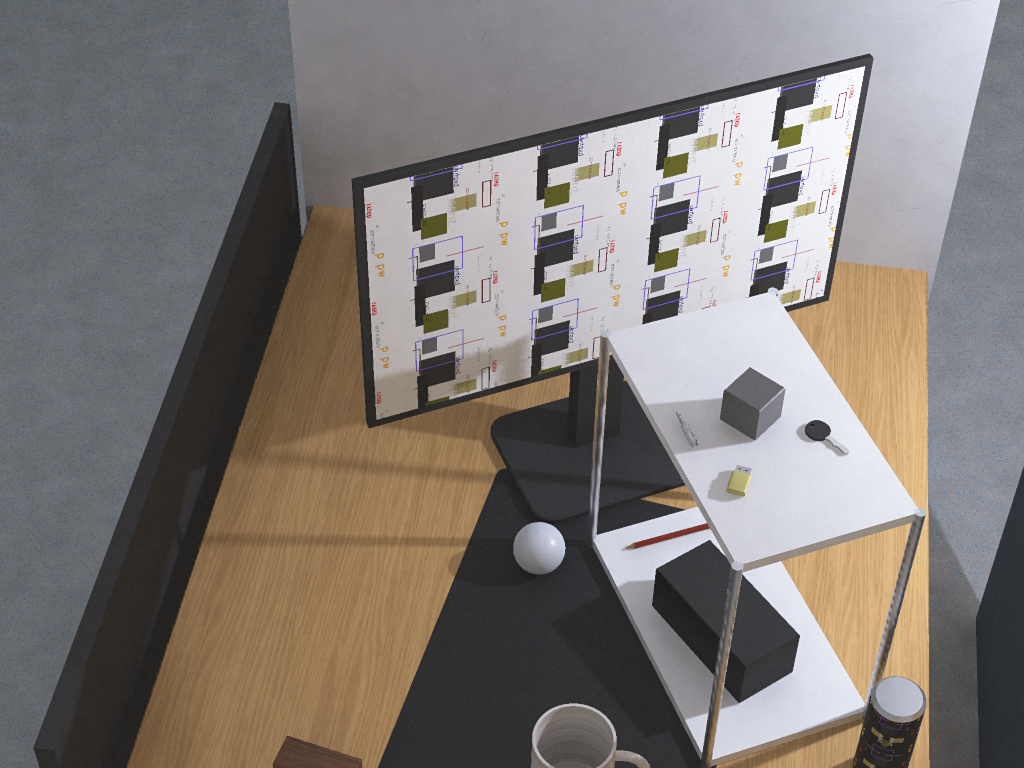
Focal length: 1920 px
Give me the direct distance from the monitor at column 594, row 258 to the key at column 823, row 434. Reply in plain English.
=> A string stretched from the monitor at column 594, row 258 to the key at column 823, row 434 would measure 1.1 ft.
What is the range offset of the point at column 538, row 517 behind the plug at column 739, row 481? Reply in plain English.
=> The point at column 538, row 517 is farther from the camera than the plug at column 739, row 481 by 1.3 ft.
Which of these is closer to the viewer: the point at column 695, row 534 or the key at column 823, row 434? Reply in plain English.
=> Of the point at column 695, row 534 and the key at column 823, row 434, nearest the camera position is the key at column 823, row 434.
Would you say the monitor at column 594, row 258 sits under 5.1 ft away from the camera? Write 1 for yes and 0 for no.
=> 0
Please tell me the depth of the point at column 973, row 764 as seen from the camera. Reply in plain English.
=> The camera depth at the point at column 973, row 764 is 9.1 ft.
